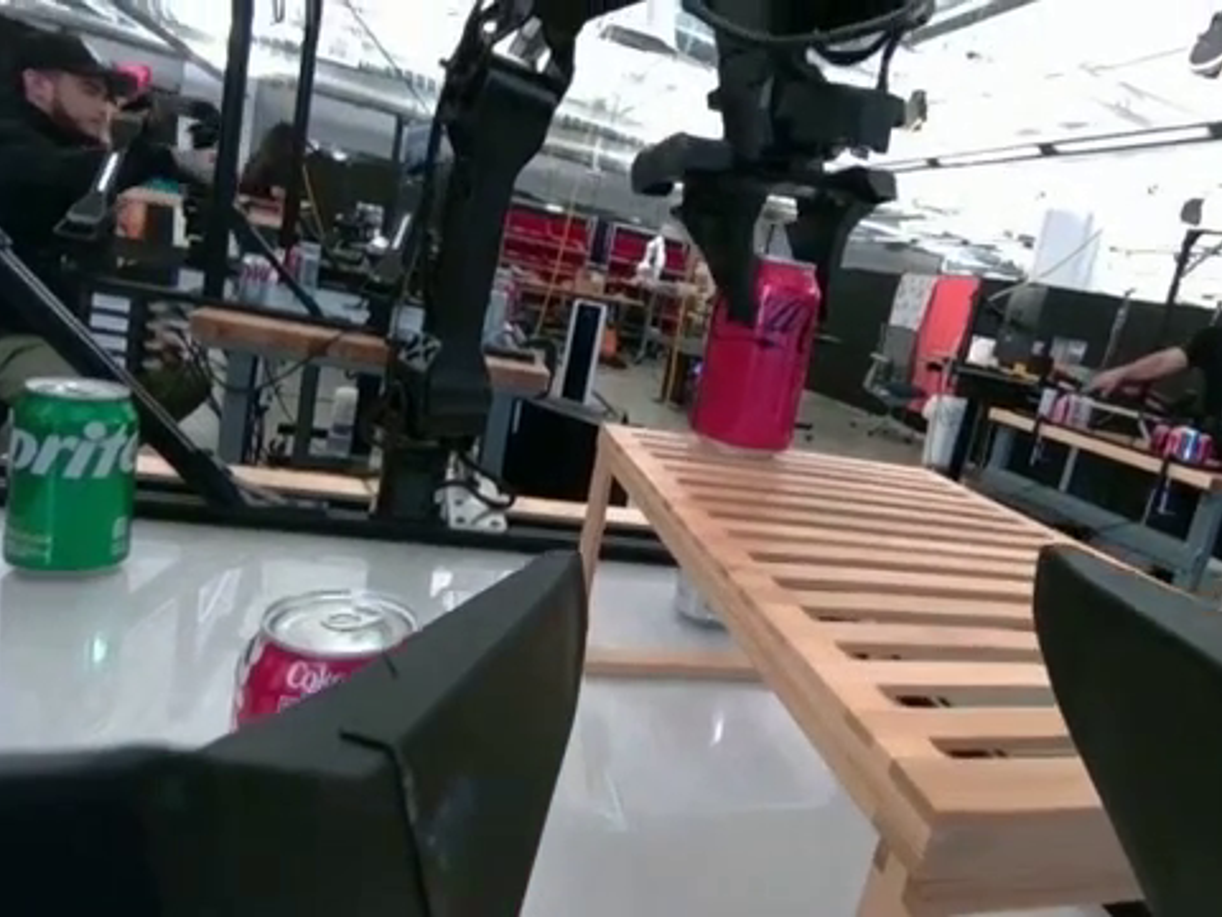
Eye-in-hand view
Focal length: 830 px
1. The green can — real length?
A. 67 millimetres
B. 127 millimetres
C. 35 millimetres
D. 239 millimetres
B
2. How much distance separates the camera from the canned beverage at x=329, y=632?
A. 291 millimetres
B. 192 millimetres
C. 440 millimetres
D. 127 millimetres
A
